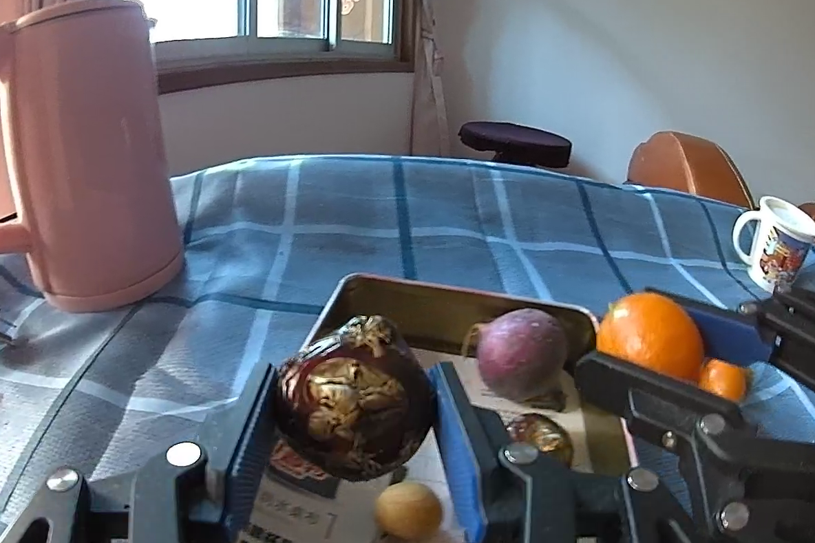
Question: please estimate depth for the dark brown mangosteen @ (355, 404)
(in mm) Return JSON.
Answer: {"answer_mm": 96}

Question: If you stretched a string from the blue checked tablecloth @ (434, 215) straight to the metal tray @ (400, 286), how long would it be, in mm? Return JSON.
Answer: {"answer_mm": 155}

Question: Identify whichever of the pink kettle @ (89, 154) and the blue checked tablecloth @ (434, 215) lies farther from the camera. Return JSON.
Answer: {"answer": "blue checked tablecloth"}

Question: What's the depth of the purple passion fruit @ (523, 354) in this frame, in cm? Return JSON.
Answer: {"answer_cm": 19.0}

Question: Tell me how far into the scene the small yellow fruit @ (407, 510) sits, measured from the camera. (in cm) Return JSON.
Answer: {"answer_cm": 13.7}

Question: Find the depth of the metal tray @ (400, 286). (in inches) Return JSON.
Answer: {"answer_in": 9.4}

